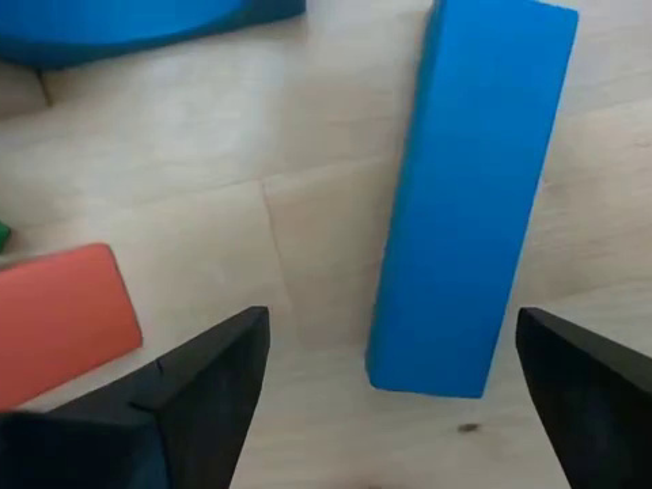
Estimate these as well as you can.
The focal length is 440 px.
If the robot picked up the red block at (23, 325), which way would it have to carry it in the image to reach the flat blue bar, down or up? Up.
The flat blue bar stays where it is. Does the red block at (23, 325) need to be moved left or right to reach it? Right.
